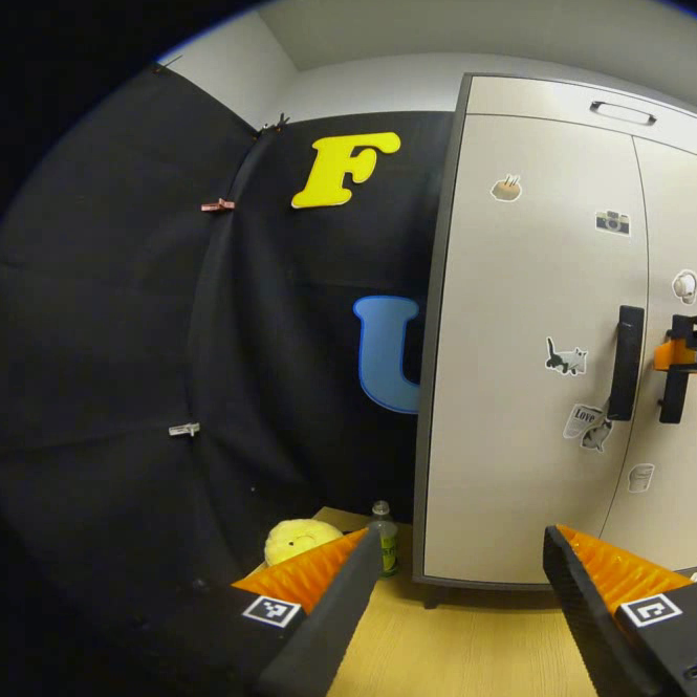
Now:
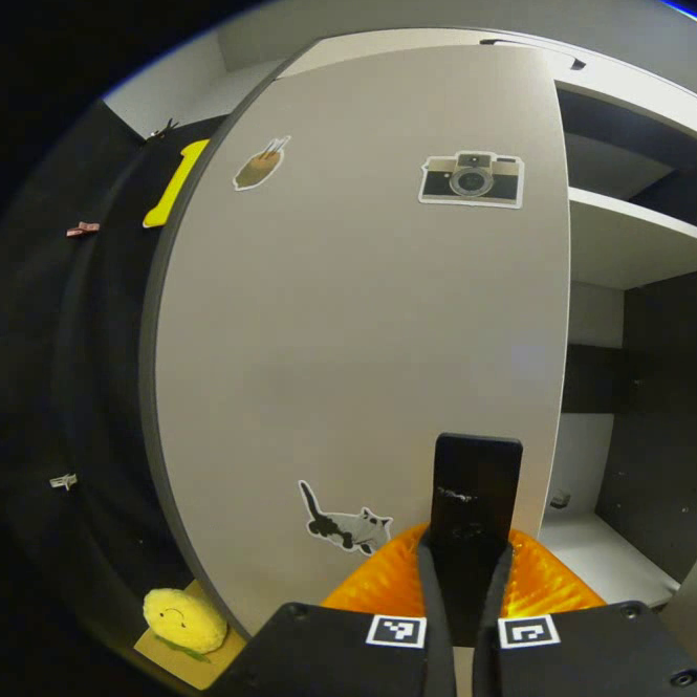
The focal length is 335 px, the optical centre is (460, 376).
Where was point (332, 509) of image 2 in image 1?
[559, 355]
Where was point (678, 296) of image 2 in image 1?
out of view
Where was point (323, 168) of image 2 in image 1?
[548, 196]
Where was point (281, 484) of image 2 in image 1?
[535, 342]
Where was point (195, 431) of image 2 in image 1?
[485, 316]
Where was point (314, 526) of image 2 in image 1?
[548, 366]
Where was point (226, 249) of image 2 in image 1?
[505, 229]
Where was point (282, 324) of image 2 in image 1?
[542, 267]
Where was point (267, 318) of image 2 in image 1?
[534, 263]
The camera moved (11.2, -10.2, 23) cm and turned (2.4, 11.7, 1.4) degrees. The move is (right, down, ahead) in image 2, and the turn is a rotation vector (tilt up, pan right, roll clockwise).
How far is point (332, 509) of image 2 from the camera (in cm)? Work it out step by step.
Same point in image 1: (559, 355)
Lens distortion: too large to triangulate
Estimated depth ≈ 17.2 cm
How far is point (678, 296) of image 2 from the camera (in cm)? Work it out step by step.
Same point in image 1: out of view, so can't triangulate
Estimated depth ≈ 35.2 cm
